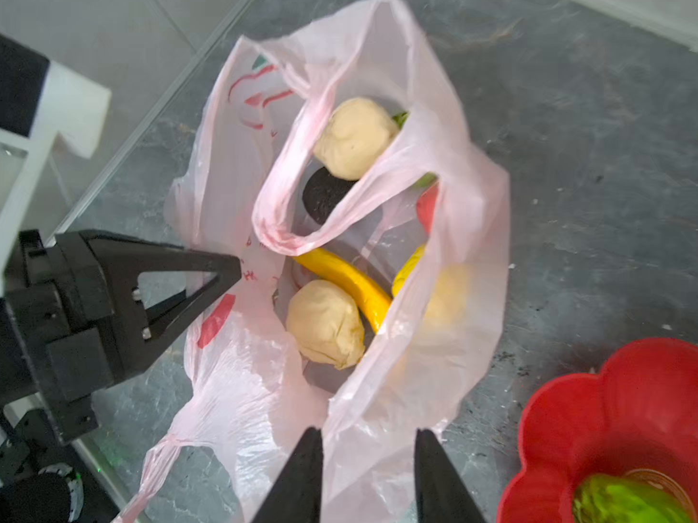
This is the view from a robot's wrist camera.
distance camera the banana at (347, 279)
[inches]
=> 12.6
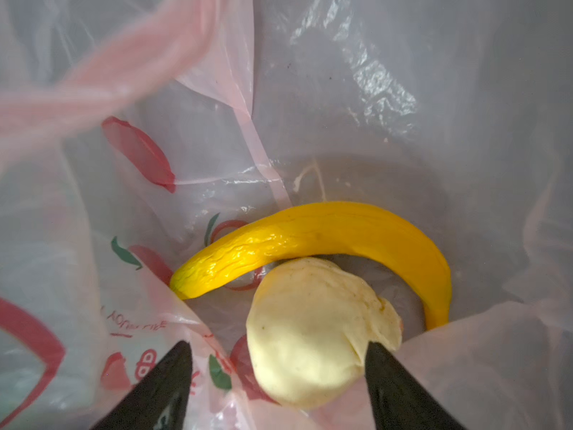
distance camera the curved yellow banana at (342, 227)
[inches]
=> 5.3
